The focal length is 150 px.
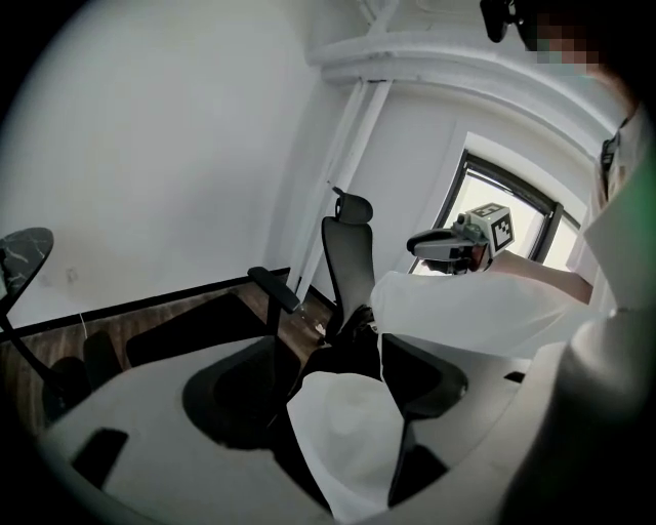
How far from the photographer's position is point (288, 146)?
107.5cm

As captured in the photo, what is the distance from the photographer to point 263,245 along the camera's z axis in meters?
1.43

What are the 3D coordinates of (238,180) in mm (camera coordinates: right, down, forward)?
(-644, -580, 945)

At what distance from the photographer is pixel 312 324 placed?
1.44 metres

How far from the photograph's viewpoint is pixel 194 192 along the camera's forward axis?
0.75 meters

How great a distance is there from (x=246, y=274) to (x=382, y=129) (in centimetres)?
179.0

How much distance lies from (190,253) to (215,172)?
1.977 ft

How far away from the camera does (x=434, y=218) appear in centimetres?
91.7

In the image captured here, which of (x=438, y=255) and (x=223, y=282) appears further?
(x=223, y=282)

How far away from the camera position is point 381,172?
3.516 feet

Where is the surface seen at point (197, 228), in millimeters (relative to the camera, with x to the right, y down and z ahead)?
(-915, -235, 881)

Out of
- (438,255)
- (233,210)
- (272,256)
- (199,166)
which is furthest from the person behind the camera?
(272,256)

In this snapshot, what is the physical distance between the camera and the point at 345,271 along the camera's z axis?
0.72 metres

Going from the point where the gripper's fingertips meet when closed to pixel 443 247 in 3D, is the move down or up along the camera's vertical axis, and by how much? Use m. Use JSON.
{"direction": "up", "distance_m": 0.076}

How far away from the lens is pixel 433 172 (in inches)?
34.05

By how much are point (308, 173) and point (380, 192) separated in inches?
28.98

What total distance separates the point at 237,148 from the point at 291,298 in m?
1.05

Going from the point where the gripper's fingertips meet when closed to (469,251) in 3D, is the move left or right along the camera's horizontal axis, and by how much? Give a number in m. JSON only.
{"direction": "right", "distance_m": 0.230}

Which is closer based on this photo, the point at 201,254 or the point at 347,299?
the point at 347,299

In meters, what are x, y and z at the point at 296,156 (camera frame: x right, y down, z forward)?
(-0.275, -0.922, 1.186)

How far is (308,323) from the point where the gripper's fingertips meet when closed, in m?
1.44

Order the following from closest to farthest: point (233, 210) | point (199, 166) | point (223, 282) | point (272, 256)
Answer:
point (199, 166), point (233, 210), point (223, 282), point (272, 256)

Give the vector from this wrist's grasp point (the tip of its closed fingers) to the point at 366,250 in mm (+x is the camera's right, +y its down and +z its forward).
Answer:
(227, -121, 824)

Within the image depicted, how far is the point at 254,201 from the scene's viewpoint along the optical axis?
3.725ft

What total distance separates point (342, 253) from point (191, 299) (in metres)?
1.31

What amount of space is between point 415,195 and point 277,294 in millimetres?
1084

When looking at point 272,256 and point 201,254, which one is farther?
point 272,256
